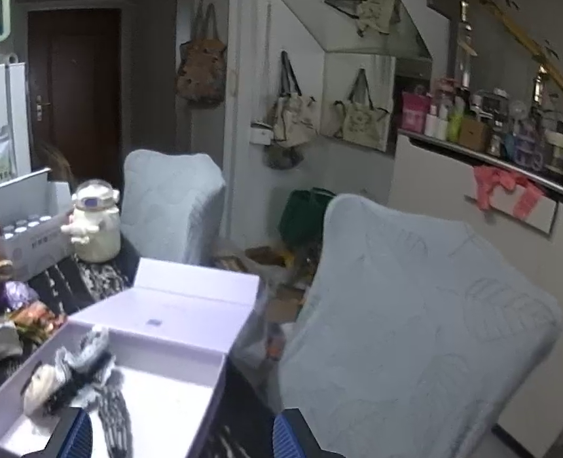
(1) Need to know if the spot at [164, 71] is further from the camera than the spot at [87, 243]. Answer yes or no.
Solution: yes
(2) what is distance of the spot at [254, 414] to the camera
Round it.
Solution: The z-distance from the camera to the spot at [254, 414] is 0.4 m.
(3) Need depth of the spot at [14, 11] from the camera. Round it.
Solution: The range from the camera to the spot at [14, 11] is 2.7 m.
